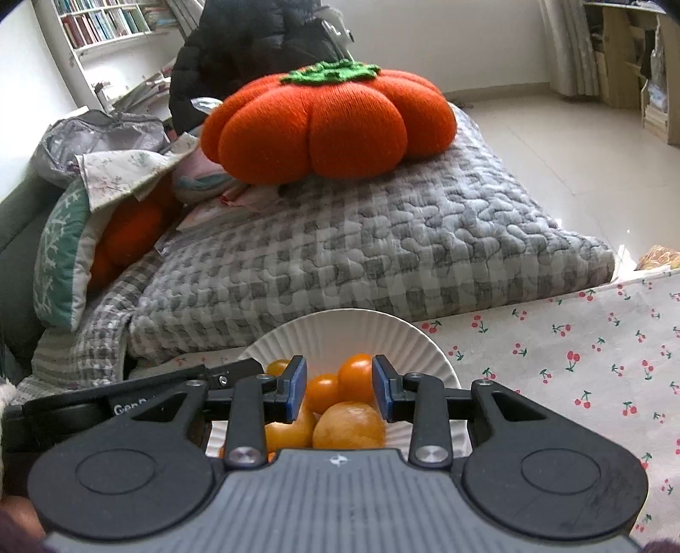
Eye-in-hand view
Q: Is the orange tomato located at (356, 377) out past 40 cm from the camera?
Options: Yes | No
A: No
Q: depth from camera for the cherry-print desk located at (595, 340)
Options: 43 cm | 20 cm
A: 20 cm
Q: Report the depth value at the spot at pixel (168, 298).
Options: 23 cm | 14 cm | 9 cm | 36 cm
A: 36 cm
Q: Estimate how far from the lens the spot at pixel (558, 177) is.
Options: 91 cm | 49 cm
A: 91 cm
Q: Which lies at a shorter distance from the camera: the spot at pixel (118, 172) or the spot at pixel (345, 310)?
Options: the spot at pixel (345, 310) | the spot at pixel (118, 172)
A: the spot at pixel (345, 310)
